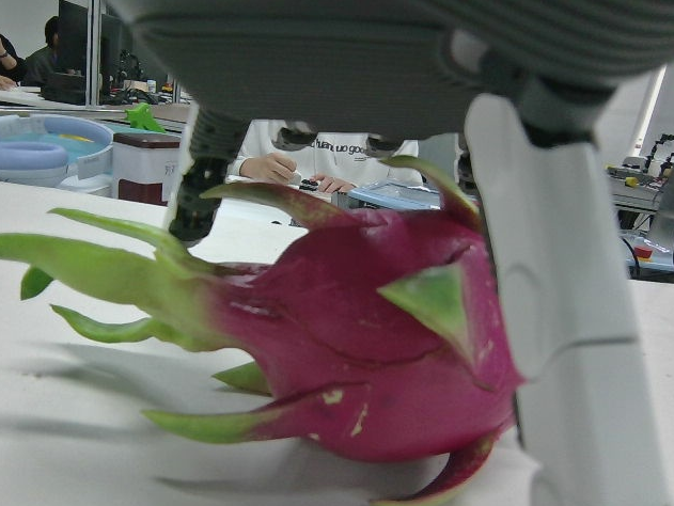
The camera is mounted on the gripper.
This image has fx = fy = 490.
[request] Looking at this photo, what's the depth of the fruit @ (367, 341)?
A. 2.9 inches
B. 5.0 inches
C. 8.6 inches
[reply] B
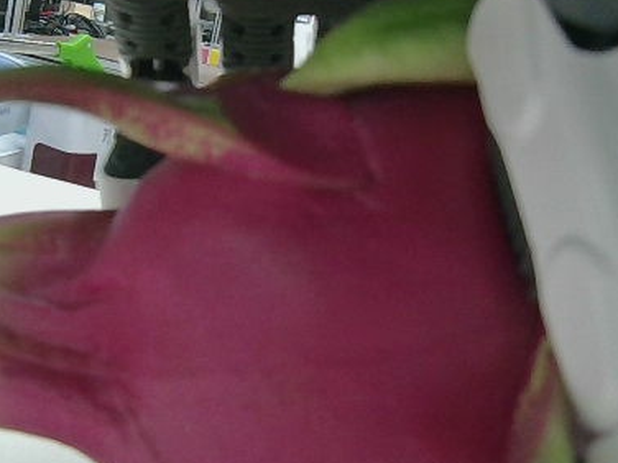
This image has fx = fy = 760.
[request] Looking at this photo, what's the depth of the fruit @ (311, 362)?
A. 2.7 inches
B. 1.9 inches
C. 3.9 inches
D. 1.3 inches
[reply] C
